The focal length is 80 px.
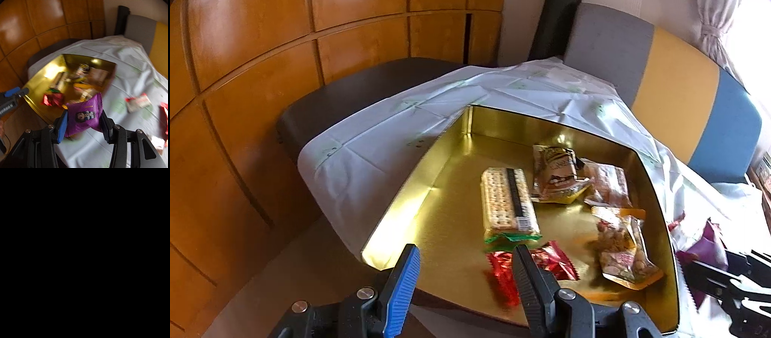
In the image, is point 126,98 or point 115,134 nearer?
point 115,134

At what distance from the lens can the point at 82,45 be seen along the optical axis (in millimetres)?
536

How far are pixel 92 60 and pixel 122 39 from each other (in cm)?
58.7

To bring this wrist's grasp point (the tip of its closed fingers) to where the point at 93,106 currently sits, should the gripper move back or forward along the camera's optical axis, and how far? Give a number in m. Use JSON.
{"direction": "back", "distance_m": 0.022}

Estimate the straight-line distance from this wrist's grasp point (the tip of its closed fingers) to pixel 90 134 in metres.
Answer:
0.086

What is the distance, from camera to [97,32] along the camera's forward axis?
3.617 feet

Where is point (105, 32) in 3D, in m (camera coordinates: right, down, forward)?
(0.383, -0.952, 1.198)

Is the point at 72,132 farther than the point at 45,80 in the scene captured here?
No

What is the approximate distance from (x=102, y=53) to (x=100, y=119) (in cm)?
39.3

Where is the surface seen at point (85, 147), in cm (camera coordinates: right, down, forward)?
(0.3, 14.9, 14.4)

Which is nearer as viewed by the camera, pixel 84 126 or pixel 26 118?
pixel 84 126

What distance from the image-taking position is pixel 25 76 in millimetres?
736

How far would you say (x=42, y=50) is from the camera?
2.229ft

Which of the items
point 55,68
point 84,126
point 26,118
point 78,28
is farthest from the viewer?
point 78,28

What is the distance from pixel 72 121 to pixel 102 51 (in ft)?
1.388

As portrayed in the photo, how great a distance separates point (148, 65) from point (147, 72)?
0.094m

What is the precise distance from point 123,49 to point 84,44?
11.20 inches

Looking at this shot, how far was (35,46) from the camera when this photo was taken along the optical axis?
0.662m

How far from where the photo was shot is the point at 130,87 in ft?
0.791

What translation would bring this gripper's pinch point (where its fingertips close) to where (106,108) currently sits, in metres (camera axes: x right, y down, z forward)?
(0.063, 0.022, 0.081)

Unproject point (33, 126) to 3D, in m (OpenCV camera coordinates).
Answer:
(-0.581, 0.472, 0.682)

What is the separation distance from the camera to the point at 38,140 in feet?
0.188

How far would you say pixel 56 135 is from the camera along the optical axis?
0.210 ft

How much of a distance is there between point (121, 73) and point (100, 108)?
24.1 centimetres

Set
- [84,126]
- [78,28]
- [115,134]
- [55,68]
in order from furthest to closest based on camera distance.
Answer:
[78,28], [55,68], [84,126], [115,134]

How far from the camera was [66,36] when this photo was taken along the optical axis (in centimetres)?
84.0

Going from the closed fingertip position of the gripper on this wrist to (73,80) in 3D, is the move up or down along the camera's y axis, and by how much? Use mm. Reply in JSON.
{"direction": "up", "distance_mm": 61}
